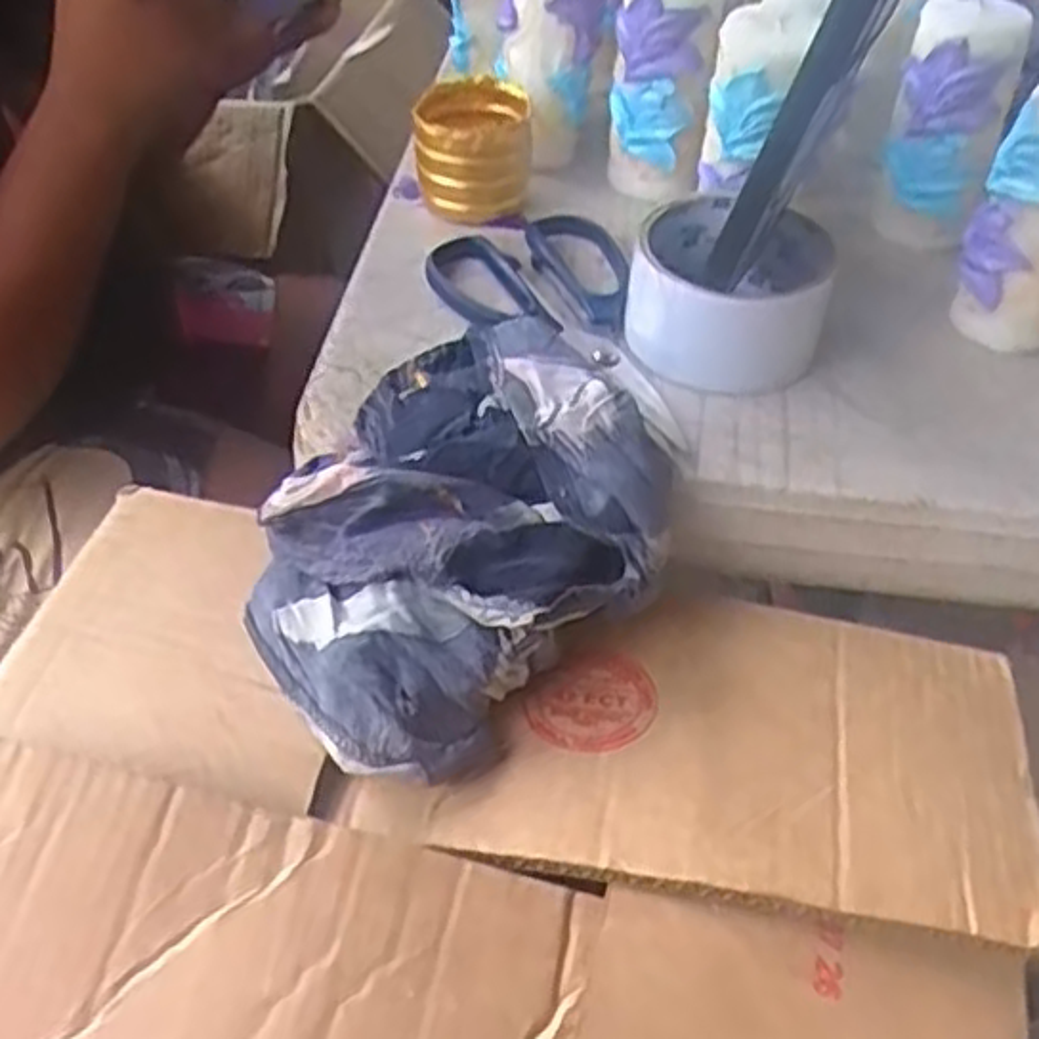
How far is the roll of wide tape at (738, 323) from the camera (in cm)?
47.0
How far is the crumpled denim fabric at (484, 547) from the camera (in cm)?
40.4
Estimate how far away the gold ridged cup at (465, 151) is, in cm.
54.7
